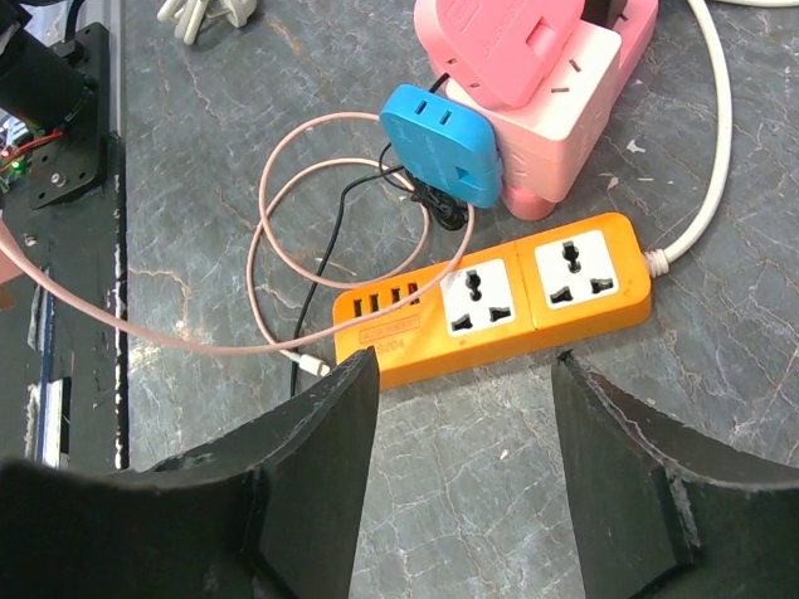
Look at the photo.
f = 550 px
Query: Going by the image alone, is the orange socket strip at x=568, y=306 on the right or the left of the blue plug at x=441, y=134?
Result: Right.
Query: Hey, quick question: would the orange socket strip at x=568, y=306 be too wide for the gripper if the fingers open to 10 centimetres?
Result: No.
Query: As seen in the frame, should the pink socket block at x=493, y=38 be carried up or down to reach the blue plug at x=441, y=134?
Result: Down.
